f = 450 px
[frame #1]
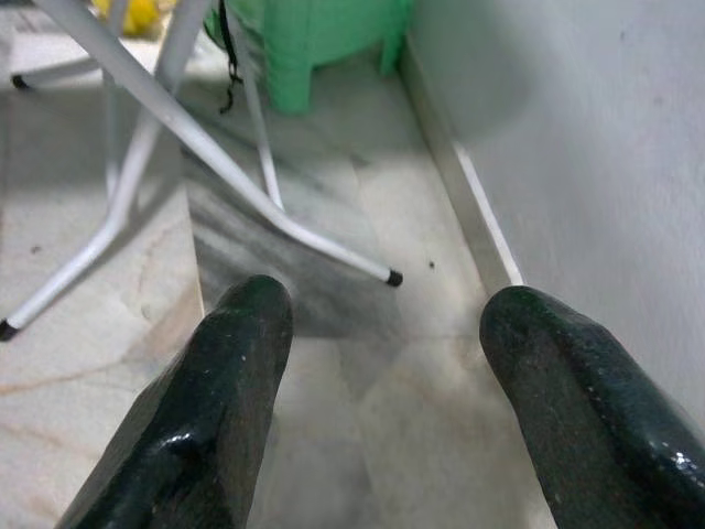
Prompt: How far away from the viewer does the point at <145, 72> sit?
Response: 38.8 centimeters

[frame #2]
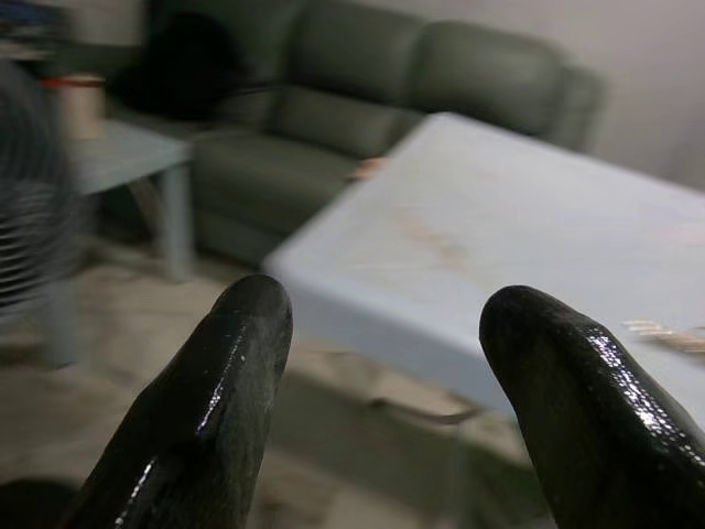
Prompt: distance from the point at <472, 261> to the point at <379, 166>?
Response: 22.0 centimeters

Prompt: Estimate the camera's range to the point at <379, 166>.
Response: 55.4 centimeters

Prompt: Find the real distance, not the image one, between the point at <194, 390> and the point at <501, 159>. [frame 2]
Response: 76.8 centimeters

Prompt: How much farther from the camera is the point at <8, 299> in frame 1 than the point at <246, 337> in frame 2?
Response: 58.2 centimeters

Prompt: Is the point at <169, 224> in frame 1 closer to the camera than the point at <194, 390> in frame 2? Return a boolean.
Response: false

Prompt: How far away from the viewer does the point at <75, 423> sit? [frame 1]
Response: 60.6 centimeters

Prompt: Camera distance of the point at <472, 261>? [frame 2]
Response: 38.1 centimeters

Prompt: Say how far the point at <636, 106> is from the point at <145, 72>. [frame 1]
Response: 49.9 centimeters

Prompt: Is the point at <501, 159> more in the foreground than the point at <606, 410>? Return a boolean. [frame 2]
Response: false

